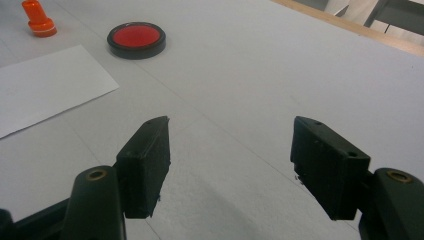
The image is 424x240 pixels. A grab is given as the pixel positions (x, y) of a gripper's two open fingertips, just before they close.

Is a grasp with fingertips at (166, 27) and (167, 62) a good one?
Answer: No

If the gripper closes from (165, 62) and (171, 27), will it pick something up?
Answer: No

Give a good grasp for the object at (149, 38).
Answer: [[99, 46], [173, 39]]

